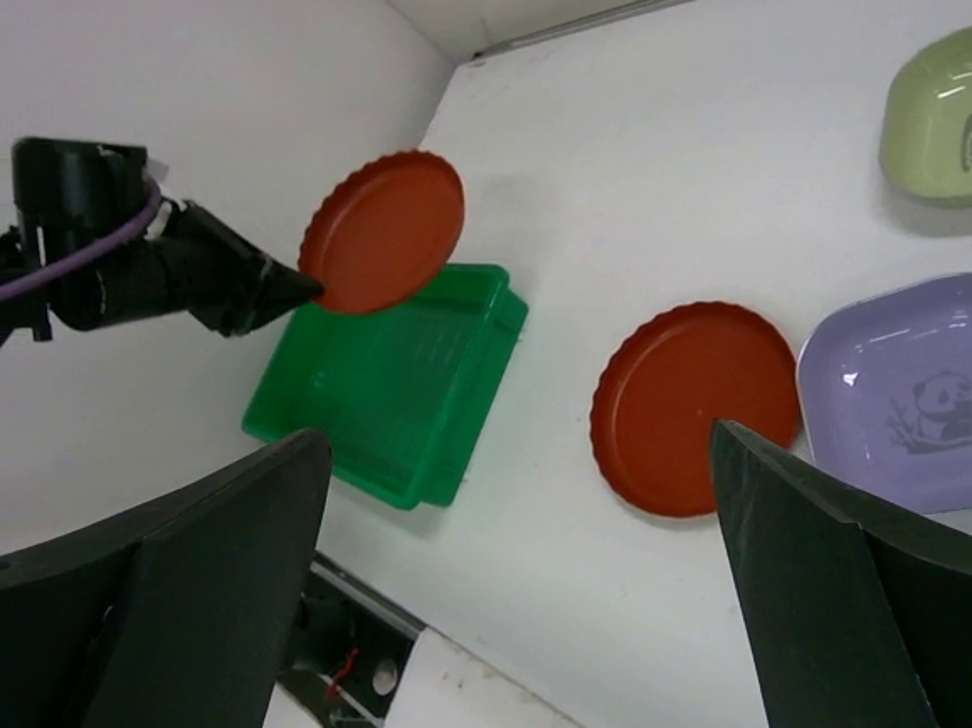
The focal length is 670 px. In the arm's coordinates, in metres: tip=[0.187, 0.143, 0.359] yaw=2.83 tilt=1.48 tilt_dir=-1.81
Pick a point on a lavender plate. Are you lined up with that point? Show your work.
Lavender plate: at (935, 382)
Going straight down, the gripper lands at: (889, 643)
Offset right in the image ≈ 0.069 m
Offset up in the image ≈ 0.144 m
Image right, in the arm's axes = (cos(yaw), sin(yaw)) = (cos(2.83), sin(2.83)) = (-0.952, 0.307)
Image up, in the arm's axes = (-sin(yaw), cos(yaw)) = (-0.307, -0.952)
Move = offset right × image right + offset up × image up = 0.069 × (-0.952, 0.307) + 0.144 × (-0.307, -0.952) = (-0.110, -0.116) m
Goal = tip + move = (0.187, 0.143) + (-0.110, -0.116) = (0.077, 0.027) m
Distance to move = √((-0.110)² + (-0.116)²) = 0.160 m
Lined up (within 0.02 m)? 0.160 ≥ 0.02, so no
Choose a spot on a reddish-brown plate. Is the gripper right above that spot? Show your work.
Reddish-brown plate: at (703, 364)
Going straight down, the gripper lands at: (889, 643)
Offset right in the image ≈ -0.078 m
Offset up in the image ≈ 0.213 m
Image right, in the arm's axes = (cos(yaw), sin(yaw)) = (cos(2.83), sin(2.83)) = (-0.952, 0.307)
Image up, in the arm's axes = (-sin(yaw), cos(yaw)) = (-0.307, -0.952)
Move = offset right × image right + offset up × image up = -0.078 × (-0.952, 0.307) + 0.213 × (-0.307, -0.952) = (0.009, -0.227) m
Goal = tip + move = (0.187, 0.143) + (0.009, -0.227) = (0.196, -0.084) m
Distance to move = √(0.009² + (-0.227)²) = 0.227 m
Lined up (within 0.02 m)? 0.227 ≥ 0.02, so no
